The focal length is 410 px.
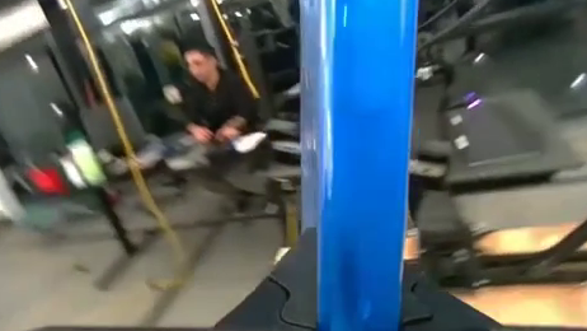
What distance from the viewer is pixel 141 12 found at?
11.513 feet

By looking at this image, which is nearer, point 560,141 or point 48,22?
point 560,141

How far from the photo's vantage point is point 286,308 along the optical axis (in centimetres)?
6.4

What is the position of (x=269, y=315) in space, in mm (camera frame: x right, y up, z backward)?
(-4, -23, -62)

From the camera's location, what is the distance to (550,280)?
73.6cm

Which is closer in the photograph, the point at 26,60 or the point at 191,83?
the point at 191,83

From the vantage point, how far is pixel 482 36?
330.2cm

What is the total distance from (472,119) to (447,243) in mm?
683

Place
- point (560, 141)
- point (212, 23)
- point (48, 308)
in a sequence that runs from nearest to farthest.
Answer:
point (560, 141), point (48, 308), point (212, 23)

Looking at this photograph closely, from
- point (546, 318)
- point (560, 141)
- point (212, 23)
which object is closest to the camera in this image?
point (546, 318)

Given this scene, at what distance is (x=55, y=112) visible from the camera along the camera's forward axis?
3806 millimetres

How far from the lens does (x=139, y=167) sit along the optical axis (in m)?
2.411

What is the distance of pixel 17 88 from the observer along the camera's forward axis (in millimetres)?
3750

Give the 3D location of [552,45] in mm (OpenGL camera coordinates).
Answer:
(1993, 925, -3247)

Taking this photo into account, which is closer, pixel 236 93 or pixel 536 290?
pixel 536 290

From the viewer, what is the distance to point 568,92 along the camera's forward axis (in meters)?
3.322

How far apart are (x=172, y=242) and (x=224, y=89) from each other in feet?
4.321

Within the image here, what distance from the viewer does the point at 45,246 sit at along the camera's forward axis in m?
3.757

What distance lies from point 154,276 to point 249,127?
1259mm

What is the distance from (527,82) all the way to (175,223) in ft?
10.368

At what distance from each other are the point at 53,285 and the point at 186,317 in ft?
4.547

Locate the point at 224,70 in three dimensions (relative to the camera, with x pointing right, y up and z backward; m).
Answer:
(-0.484, 0.656, -2.865)

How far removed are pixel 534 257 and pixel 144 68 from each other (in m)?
3.538
